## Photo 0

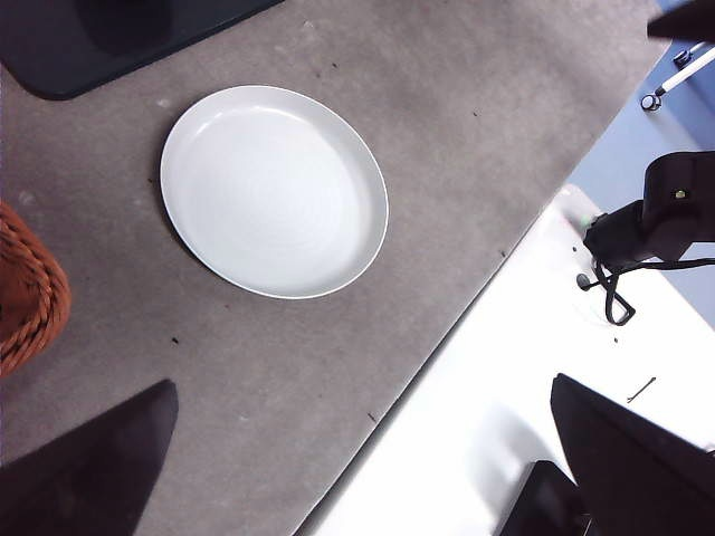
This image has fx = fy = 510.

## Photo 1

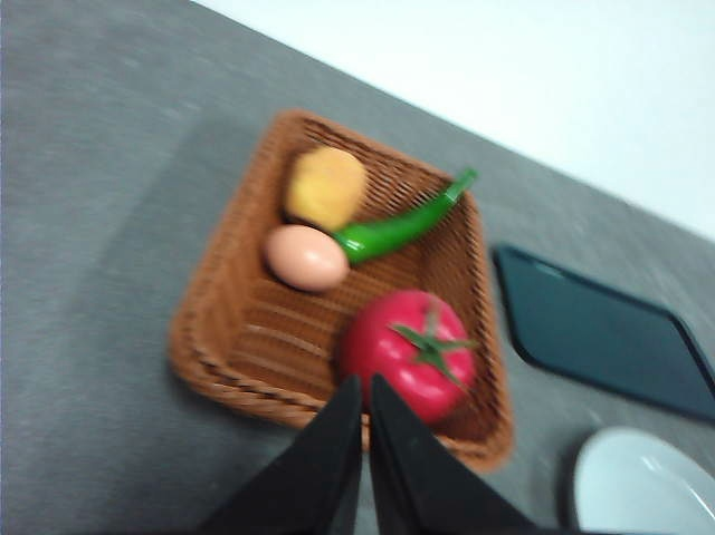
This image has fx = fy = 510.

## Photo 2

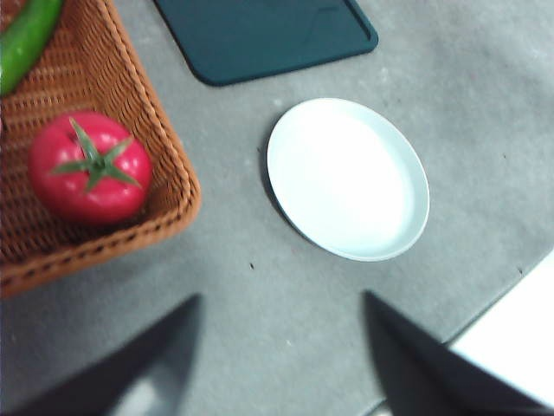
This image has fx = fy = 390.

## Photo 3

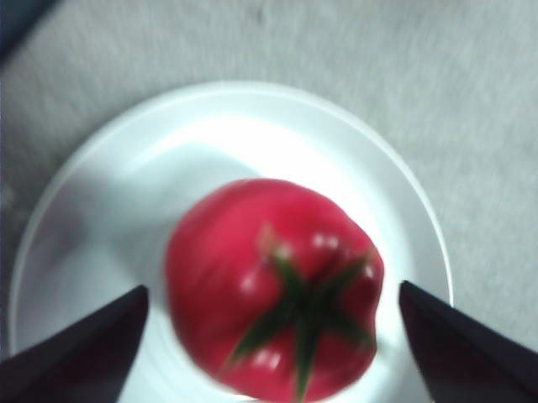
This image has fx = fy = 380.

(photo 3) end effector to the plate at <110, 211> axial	4.8 centimetres
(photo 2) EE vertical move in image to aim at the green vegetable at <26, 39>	Up
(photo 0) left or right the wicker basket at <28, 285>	Left
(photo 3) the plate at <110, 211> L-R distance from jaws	7.2 centimetres left
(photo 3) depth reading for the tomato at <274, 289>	11.0 centimetres
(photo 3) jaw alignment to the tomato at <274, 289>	0.1 centimetres left, then 0.9 centimetres up
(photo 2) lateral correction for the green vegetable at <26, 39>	21.2 centimetres left
